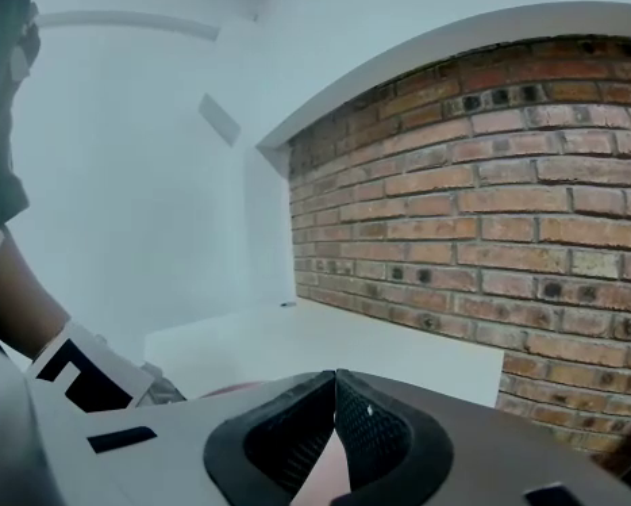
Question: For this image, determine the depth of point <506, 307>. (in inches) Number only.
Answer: 12.6

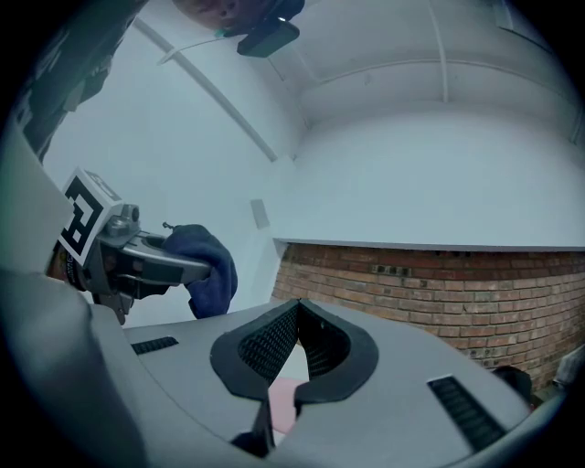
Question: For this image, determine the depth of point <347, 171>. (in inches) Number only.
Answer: 39.5

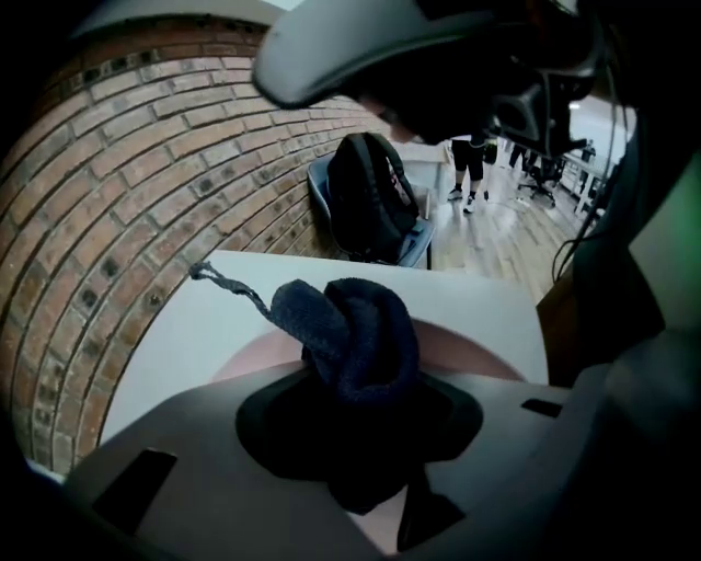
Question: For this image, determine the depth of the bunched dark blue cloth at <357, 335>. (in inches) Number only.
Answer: 3.4

